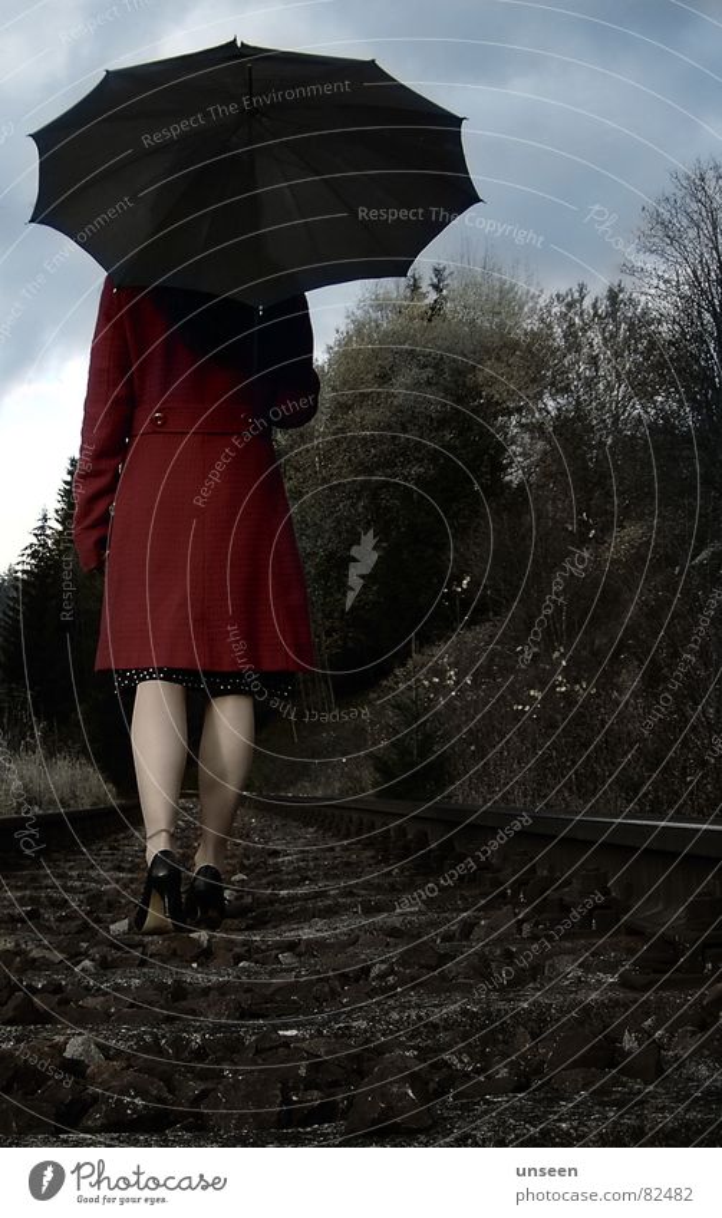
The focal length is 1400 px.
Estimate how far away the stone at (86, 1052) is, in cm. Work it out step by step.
Edge pixels: (63, 1055), (103, 1055)
True size ≈ 5.7 cm
Apparent size = 103 - 63 = 40 px
Depth = focal length * true size / apparent size = 1400 * 5.7 / 40 = 199.5 cm
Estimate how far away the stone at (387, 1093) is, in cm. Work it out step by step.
Edge pixels: (346, 1117), (431, 1117)
True size ≈ 9.6 cm
Apparent size = 431 - 346 = 85 px
Depth = focal length * true size / apparent size = 1400 * 9.6 / 85 = 158.1 cm
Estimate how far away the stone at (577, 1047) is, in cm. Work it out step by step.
Edge pixels: (548, 1056), (615, 1054)
True size ≈ 8.9 cm
Apparent size = sqrt((615 - 548)^2 + (1056 - 1054)^2) = 67 px
Depth = focal length * true size / apparent size = 1400 * 8.9 / 67 = 186.0 cm
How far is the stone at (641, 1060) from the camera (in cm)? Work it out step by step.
Edge pixels: (647, 1042), (647, 1084)
True size ≈ 5.3 cm
Apparent size = 1084 - 1042 = 42 px
Depth = focal length * true size / apparent size = 1400 * 5.3 / 42 = 176.7 cm
